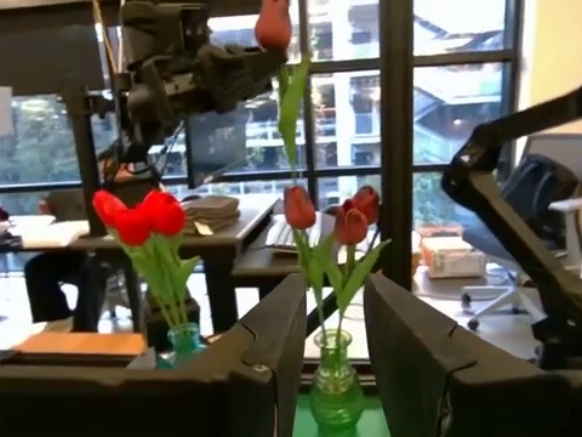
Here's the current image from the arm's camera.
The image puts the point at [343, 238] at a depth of 0.40 m.
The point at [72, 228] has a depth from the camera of 2.11 m.
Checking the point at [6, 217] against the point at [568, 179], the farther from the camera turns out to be the point at [6, 217].
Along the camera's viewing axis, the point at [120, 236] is 0.45 m out.
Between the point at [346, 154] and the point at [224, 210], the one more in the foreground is the point at [224, 210].
